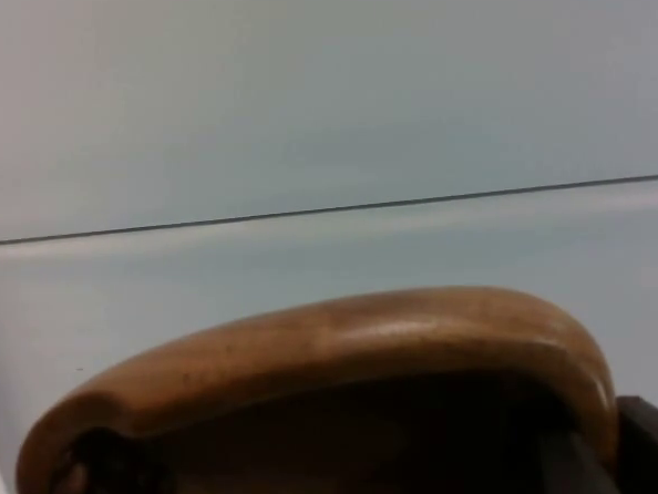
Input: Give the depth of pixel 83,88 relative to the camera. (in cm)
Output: 46.4cm
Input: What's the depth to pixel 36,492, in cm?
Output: 10.1cm
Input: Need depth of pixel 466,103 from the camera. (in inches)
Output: 18.6in
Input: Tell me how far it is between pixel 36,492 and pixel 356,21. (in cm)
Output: 40.1cm
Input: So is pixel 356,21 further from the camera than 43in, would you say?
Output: no
